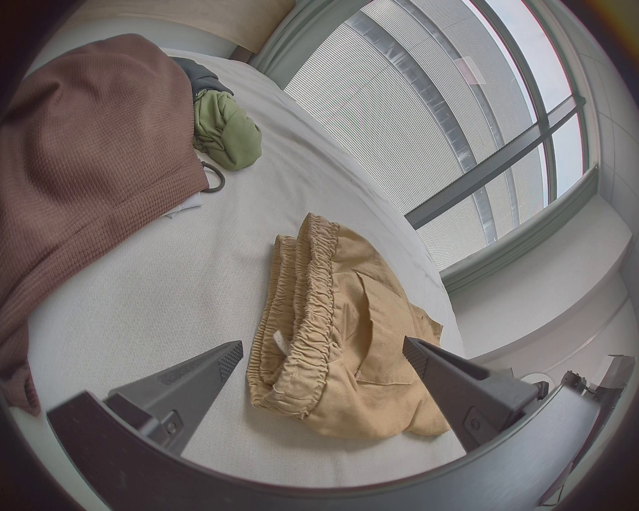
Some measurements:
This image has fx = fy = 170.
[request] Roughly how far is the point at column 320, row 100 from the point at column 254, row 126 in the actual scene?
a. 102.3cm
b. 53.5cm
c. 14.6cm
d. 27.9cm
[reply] a
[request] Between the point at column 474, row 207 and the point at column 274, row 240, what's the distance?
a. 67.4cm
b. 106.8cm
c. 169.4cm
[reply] c
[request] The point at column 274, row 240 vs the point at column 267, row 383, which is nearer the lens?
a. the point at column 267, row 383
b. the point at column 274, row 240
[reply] a
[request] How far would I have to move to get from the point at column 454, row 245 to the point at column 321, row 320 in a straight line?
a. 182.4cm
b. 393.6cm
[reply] a
